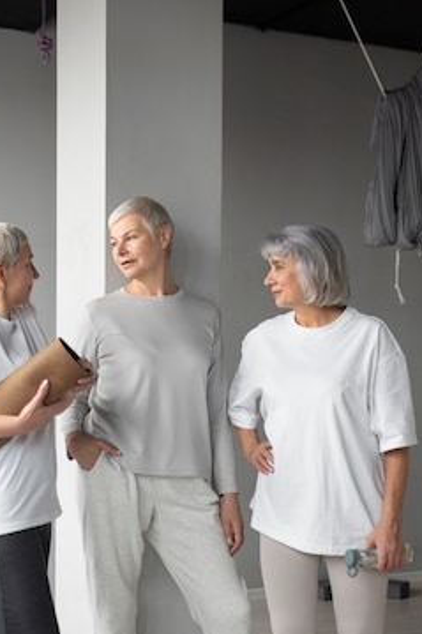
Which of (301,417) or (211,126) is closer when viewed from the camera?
(301,417)

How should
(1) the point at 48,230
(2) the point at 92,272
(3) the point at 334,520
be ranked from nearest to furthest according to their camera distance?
(3) the point at 334,520 < (2) the point at 92,272 < (1) the point at 48,230

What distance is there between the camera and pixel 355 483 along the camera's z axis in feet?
8.90

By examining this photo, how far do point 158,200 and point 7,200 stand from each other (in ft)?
5.30

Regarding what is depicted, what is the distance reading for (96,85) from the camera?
3.17 meters

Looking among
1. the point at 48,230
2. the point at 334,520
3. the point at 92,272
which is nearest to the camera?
the point at 334,520

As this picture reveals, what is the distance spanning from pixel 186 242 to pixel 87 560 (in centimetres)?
96

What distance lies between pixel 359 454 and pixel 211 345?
57 cm

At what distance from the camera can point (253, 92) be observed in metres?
5.25

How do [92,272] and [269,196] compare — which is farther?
[269,196]

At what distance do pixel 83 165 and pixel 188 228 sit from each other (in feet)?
1.17

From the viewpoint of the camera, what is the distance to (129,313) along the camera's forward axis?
117 inches

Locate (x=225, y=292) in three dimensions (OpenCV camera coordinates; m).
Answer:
(0.07, -0.11, 5.17)

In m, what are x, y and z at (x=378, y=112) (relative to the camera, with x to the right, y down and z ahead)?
(0.63, -0.77, 4.27)

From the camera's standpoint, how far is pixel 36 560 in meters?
2.44

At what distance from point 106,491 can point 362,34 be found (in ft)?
10.5

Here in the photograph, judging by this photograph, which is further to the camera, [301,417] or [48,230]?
[48,230]

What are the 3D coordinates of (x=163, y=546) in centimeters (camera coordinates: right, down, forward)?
(-13, 63, 301)

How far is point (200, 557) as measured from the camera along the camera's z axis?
298cm

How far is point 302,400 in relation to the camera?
108 inches

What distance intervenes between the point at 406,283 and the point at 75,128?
2.74 m

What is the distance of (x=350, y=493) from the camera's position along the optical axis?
2702mm

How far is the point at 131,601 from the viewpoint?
297cm
